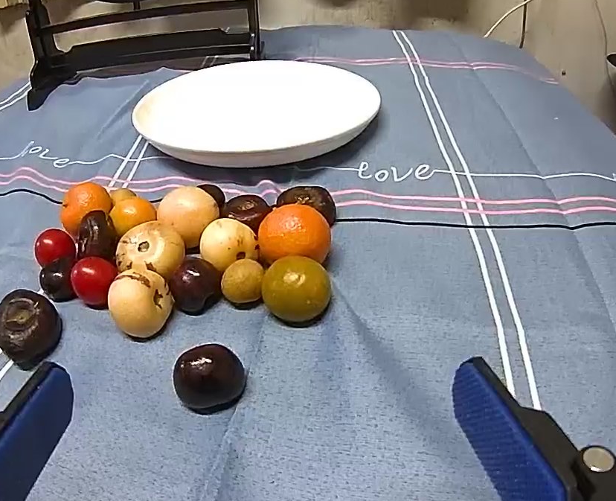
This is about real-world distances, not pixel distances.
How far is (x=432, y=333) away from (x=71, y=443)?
0.204 metres

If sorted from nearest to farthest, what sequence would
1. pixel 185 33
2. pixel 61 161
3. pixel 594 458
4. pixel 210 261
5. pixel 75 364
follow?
pixel 594 458 < pixel 75 364 < pixel 210 261 < pixel 61 161 < pixel 185 33

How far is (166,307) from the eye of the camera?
10.12 inches

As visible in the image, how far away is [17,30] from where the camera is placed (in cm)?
117.4

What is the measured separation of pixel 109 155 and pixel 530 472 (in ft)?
1.492

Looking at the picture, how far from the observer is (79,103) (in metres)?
0.545

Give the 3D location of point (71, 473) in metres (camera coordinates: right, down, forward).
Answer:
(-0.112, 0.111, 0.183)

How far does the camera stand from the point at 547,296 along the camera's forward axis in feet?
0.867

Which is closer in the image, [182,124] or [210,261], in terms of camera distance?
[210,261]

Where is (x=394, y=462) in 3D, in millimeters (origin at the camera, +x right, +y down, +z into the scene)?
(41, 97, 191)

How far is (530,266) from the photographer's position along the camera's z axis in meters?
0.286

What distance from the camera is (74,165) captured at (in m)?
0.415

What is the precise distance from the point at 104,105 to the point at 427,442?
534 mm

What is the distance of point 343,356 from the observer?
0.238 metres

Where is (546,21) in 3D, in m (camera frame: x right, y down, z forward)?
(0.712, -0.648, 1.079)

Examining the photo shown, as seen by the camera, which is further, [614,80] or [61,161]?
[614,80]

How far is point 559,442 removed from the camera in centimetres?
7.3

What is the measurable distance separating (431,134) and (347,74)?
0.142 m

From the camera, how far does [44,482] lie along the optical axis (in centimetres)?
17.6

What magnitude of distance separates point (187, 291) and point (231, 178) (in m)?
0.152

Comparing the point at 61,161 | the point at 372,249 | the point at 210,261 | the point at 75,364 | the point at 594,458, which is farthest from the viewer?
the point at 61,161

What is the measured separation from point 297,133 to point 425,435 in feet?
1.054

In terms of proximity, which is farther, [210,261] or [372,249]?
[372,249]
